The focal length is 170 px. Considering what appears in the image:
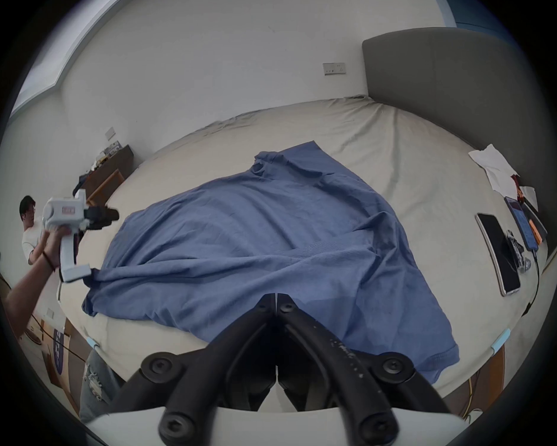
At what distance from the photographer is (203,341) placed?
14.9 centimetres

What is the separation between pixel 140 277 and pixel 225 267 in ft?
0.54

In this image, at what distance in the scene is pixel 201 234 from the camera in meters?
0.25

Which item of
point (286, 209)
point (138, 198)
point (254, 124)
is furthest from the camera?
point (254, 124)

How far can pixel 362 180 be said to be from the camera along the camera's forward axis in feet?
0.85

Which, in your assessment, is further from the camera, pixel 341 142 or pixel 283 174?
pixel 341 142

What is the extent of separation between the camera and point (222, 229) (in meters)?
0.24

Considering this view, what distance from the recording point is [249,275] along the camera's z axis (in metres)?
0.18

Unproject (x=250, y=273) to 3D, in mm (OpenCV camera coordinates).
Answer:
(-31, 56, 183)

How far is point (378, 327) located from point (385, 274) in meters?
0.06

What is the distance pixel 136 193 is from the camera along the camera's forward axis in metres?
0.56

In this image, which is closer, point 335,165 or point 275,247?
point 275,247

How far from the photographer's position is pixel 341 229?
203 millimetres

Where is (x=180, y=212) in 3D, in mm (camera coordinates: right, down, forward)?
(-203, -21, 312)

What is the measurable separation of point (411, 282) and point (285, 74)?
1.39 metres

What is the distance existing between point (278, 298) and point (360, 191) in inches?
7.51

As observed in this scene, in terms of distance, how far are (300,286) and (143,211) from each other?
19.68 inches

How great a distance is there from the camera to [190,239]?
0.25 meters

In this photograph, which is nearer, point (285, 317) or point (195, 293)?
point (285, 317)

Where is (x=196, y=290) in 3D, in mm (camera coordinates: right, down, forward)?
(-101, 83, 181)

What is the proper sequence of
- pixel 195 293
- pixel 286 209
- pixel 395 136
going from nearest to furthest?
pixel 195 293, pixel 286 209, pixel 395 136

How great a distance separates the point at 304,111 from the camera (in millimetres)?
785

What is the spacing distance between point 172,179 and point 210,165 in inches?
6.31
